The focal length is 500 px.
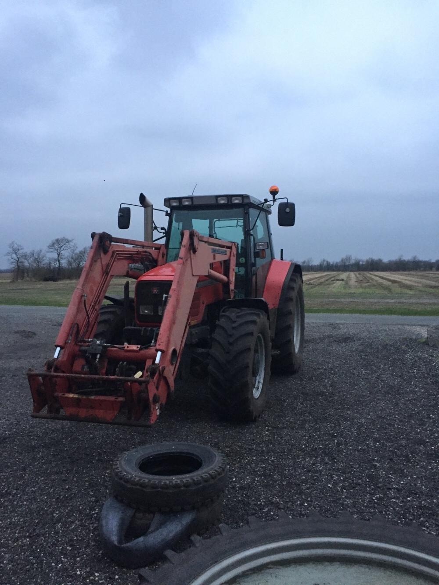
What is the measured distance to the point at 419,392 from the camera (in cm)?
660

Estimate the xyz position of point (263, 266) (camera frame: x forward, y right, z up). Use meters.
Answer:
(7.25, 0.64, 0.38)

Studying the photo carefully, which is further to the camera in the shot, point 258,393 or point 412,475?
point 258,393

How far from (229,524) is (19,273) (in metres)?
55.2

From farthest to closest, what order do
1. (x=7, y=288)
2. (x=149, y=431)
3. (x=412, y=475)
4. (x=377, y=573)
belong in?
(x=7, y=288), (x=149, y=431), (x=412, y=475), (x=377, y=573)

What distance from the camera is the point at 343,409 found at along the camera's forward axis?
19.5 ft

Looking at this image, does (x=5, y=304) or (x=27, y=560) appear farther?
(x=5, y=304)

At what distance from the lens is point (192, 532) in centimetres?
323

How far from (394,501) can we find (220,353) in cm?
219

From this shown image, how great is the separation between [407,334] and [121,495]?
30.6ft

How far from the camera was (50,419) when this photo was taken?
14.9 feet

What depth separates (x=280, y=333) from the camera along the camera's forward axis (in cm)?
724

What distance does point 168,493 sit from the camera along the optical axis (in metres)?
3.24

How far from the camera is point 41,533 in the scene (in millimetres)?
3268

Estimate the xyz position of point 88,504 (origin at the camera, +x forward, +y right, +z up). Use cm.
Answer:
(366, -95, -155)

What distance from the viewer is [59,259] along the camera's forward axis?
5722 cm

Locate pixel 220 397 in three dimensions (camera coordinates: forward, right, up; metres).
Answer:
(5.21, 0.01, -1.09)

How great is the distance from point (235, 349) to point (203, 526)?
212 centimetres

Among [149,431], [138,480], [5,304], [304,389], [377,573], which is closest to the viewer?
[377,573]

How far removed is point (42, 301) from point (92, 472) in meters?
22.8

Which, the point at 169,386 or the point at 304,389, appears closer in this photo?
the point at 169,386

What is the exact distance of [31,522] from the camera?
341 cm

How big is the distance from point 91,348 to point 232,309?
1650 mm
